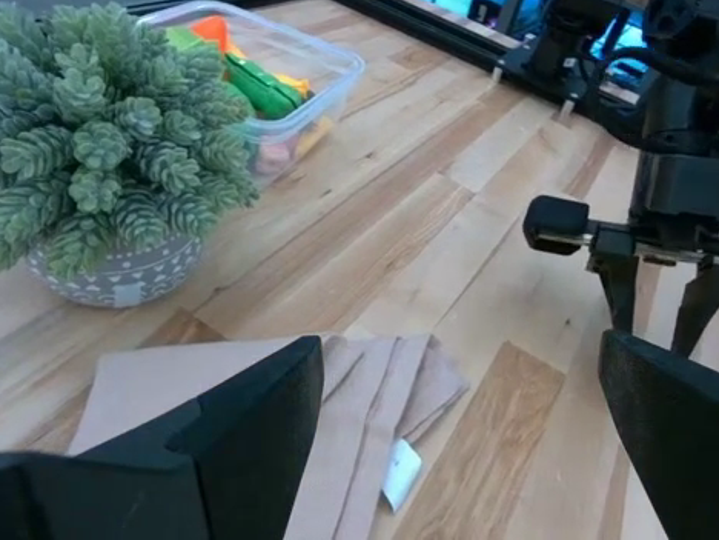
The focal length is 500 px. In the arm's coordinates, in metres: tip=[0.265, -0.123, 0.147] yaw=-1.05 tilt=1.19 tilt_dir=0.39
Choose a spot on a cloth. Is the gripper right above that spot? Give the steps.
Cloth: pixel (352, 433)
Where the gripper would land: below the image
Gap right in the image ≈ 0.003 m
Gap up in the image ≈ 0.057 m
Image right, in the arm's axes = (cos(yaw), sin(yaw)) = (cos(-1.05), sin(-1.05)) = (0.498, -0.867)
Image up, in the arm's axes = (-sin(yaw), cos(yaw)) = (0.867, 0.498)
Move = gap right * image right + gap up * image up = 0.003 * (0.498, -0.867) + 0.057 * (0.867, 0.498) = (0.051, 0.026) m
Target = tip + move = (0.265, -0.123) + (0.051, 0.026) = (0.316, -0.097) m
Length of the move = sqrt(0.051^2 + 0.026^2) = 0.057 m
Lined up (within 0.02 m)? 0.057 >= 0.02, so no
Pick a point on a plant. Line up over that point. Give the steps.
Plant: pixel (86, 140)
Where the gripper would land: below the image
Gap right in the image ≈ -0.134 m
Gap up in the image ≈ 0.116 m
Image right, in the arm's axes = (cos(yaw), sin(yaw)) = (cos(-1.05), sin(-1.05)) = (0.498, -0.867)
Image up, in the arm's axes = (-sin(yaw), cos(yaw)) = (0.867, 0.498)
Move = gap right * image right + gap up * image up = -0.134 * (0.498, -0.867) + 0.116 * (0.867, 0.498) = (0.034, 0.174) m
Target = tip + move = (0.265, -0.123) + (0.034, 0.174) = (0.299, 0.051) m
Length of the move = sqrt(0.034^2 + 0.174^2) = 0.177 m
Lined up already (within 0.02 m)? 0.177 >= 0.02, so no
